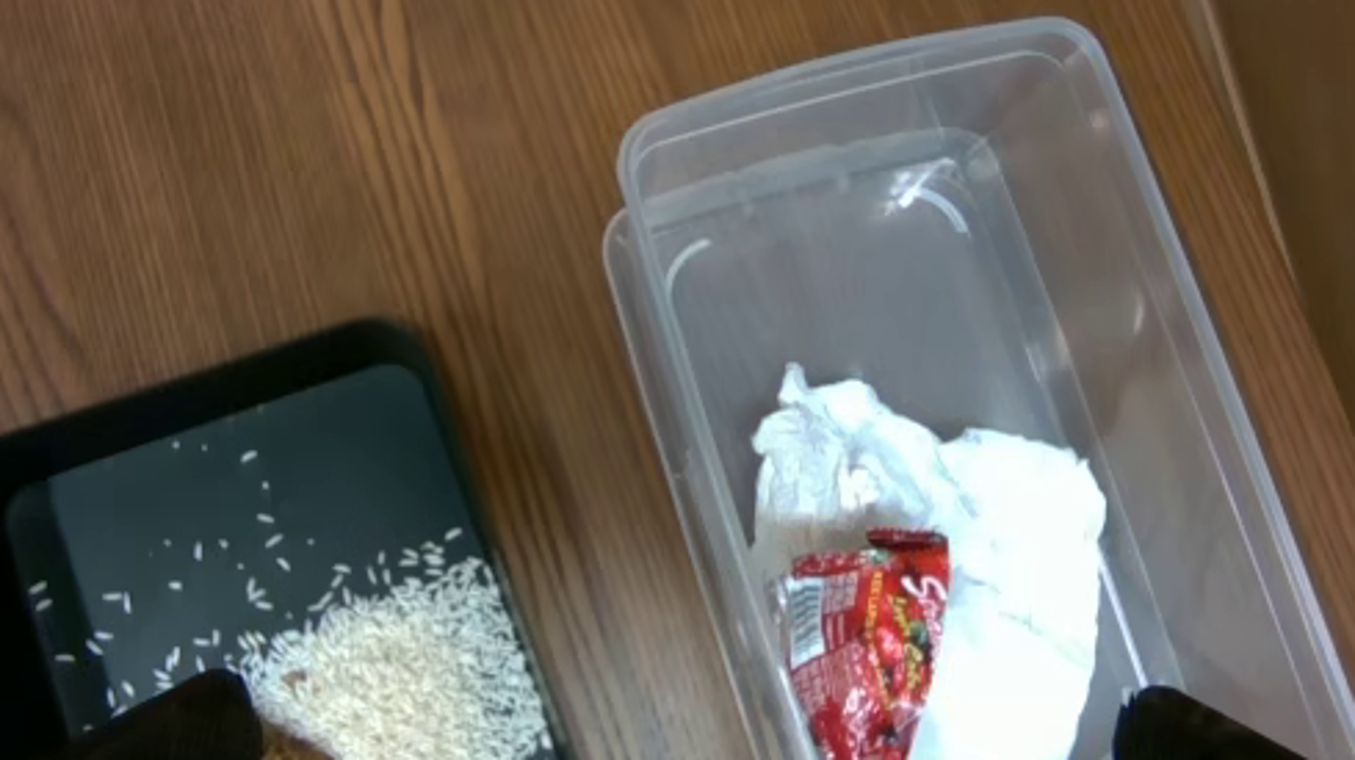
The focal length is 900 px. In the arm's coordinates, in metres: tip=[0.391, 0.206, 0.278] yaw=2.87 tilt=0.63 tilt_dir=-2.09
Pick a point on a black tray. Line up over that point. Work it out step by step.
Black tray: at (70, 509)
Spot straight below the gripper: (568, 590)
Error right in the image ≈ -0.193 m
Error up in the image ≈ 0.029 m
Image right, in the arm's axes = (cos(yaw), sin(yaw)) = (cos(2.87), sin(2.87)) = (-0.963, 0.268)
Image up, in the arm's axes = (-sin(yaw), cos(yaw)) = (-0.268, -0.963)
Move = error right × image right + error up × image up = -0.193 × (-0.963, 0.268) + 0.029 × (-0.268, -0.963) = (0.178, -0.080) m
Goal = tip + move = (0.391, 0.206) + (0.178, -0.080) = (0.569, 0.126) m
Length of the move = √(0.178² + (-0.080)²) = 0.195 m
Lined up already (within 0.02 m)? 0.195 ≥ 0.02, so no
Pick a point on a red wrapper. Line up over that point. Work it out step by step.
Red wrapper: at (864, 598)
Spot straight below the gripper: (568, 590)
Error right in the image ≈ 0.105 m
Error up in the image ≈ 0.001 m
Image right, in the arm's axes = (cos(yaw), sin(yaw)) = (cos(2.87), sin(2.87)) = (-0.963, 0.268)
Image up, in the arm's axes = (-sin(yaw), cos(yaw)) = (-0.268, -0.963)
Move = error right × image right + error up × image up = 0.105 × (-0.963, 0.268) + 0.001 × (-0.268, -0.963) = (-0.101, 0.027) m
Goal = tip + move = (0.391, 0.206) + (-0.101, 0.027) = (0.290, 0.233) m
Length of the move = √((-0.101)² + 0.027²) = 0.105 m
Lined up already (within 0.02 m)? 0.105 ≥ 0.02, so no
